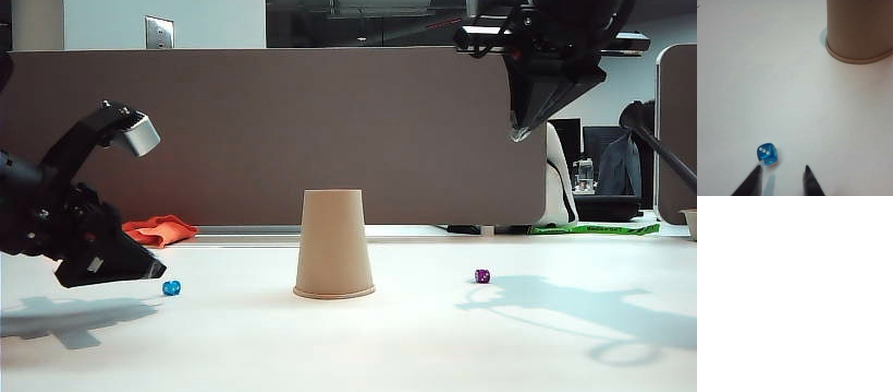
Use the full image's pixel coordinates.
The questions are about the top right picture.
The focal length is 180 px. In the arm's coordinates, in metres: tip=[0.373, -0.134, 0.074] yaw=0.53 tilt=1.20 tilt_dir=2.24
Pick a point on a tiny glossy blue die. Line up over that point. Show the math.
Tiny glossy blue die: at (767, 153)
Spot straight below the gripper: (804, 190)
Gap right in the picture ≈ -0.022 m
Gap up in the picture ≈ 0.020 m
Picture right, in the arm's axes = (cos(yaw), sin(yaw)) = (cos(0.53), sin(0.53)) = (0.863, 0.506)
Picture up, in the arm's axes = (-sin(yaw), cos(yaw)) = (-0.506, 0.863)
Move = gap right · picture right + gap up · picture up = -0.022 · (0.863, 0.506) + 0.020 · (-0.506, 0.863) = (-0.029, 0.006) m
Goal = tip + move = (0.373, -0.134) + (-0.029, 0.006) = (0.344, -0.128) m
Distance to move = √((-0.029)² + 0.006²) = 0.030 m
Lined up before moving (within 0.02 m)? 0.030 ≥ 0.02, so no
